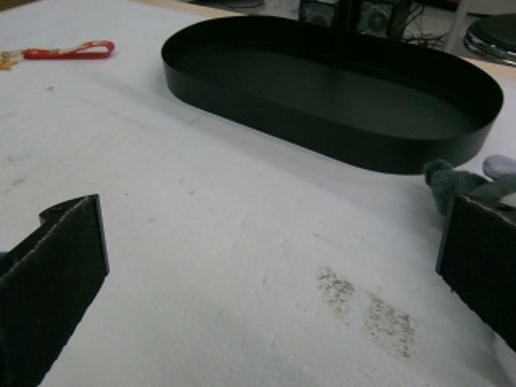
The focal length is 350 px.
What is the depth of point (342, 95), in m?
0.316
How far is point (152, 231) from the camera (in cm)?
21.0
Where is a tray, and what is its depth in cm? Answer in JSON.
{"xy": [279, 121], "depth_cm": 26.3}
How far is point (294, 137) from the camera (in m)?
0.264
